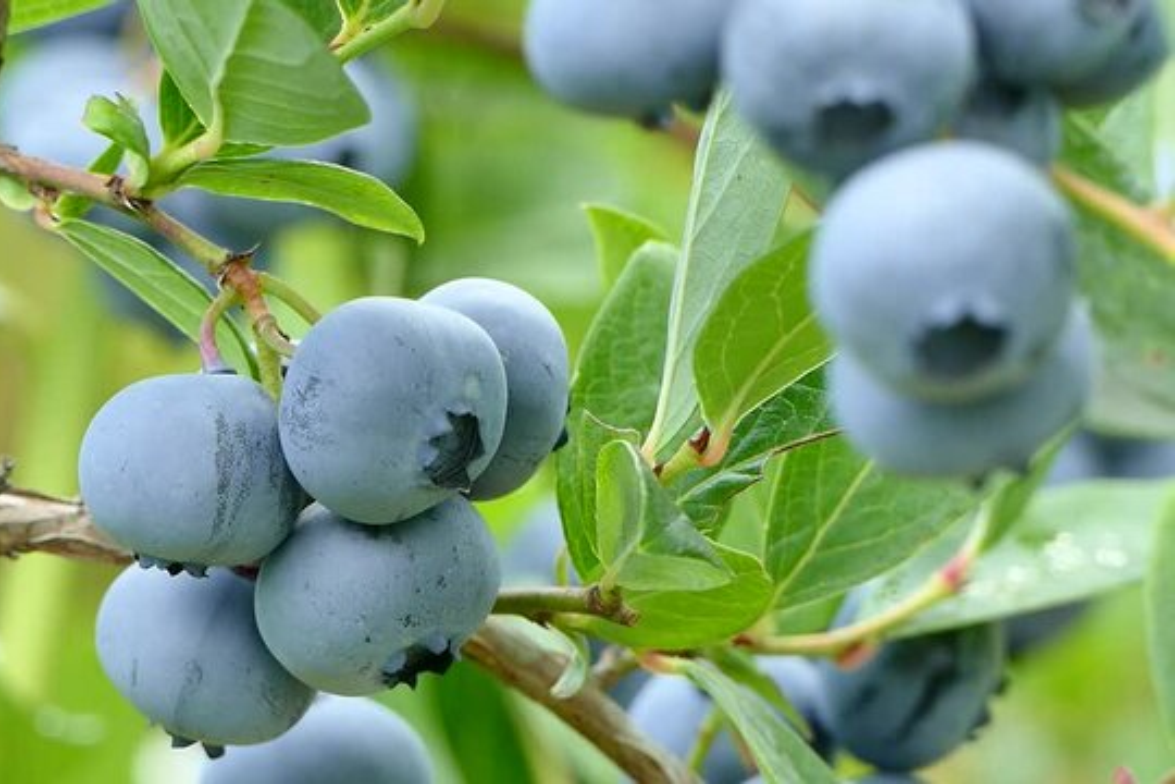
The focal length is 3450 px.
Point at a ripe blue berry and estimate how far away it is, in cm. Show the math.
Location: (945, 268)
Edges: (812, 297), (1073, 242)
Size in the image = sqrt((1073 - 812)^2 + (297 - 242)^2) = 267 px
Real size ≈ 1.5 cm
Distance = focal length * real size / size in the image = 3450 * 1.5 / 267 = 19.4 cm
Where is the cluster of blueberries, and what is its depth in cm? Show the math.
Location: (318, 510)
Edges: (109, 676), (553, 319)
Size in the image = sqrt((553 - 109)^2 + (676 - 319)^2) = 570 px
Real size ≈ 4.2 cm
Distance = focal length * real size / size in the image = 3450 * 4.2 / 570 = 25.4 cm
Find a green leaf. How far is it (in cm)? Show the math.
Location: (716, 249)
Edges: (660, 454), (747, 127)
Size in the image = sqrt((747 - 660)^2 + (454 - 127)^2) = 338 px
Real size ≈ 2.6 cm
Distance = focal length * real size / size in the image = 3450 * 2.6 / 338 = 26.5 cm
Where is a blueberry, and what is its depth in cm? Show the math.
Location: (962, 421)
Edges: (845, 432), (1086, 397)
Size in the image = sqrt((1086 - 845)^2 + (432 - 397)^2) = 244 px
Real size ≈ 1.4 cm
Distance = focal length * real size / size in the image = 3450 * 1.4 / 244 = 19.8 cm
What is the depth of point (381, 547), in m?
0.26
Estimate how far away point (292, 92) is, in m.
0.24
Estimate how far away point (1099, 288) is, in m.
0.23
